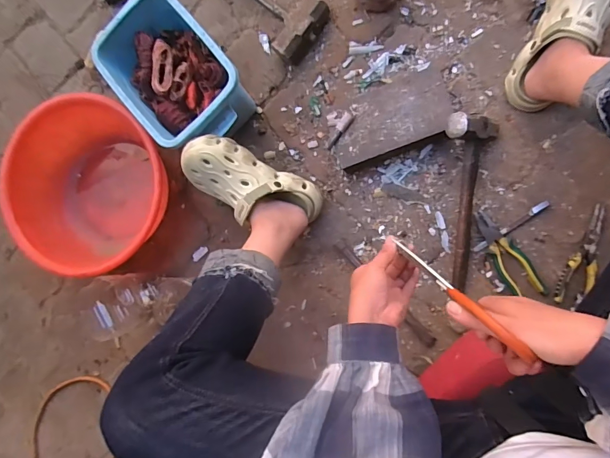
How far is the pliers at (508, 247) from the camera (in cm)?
73.9
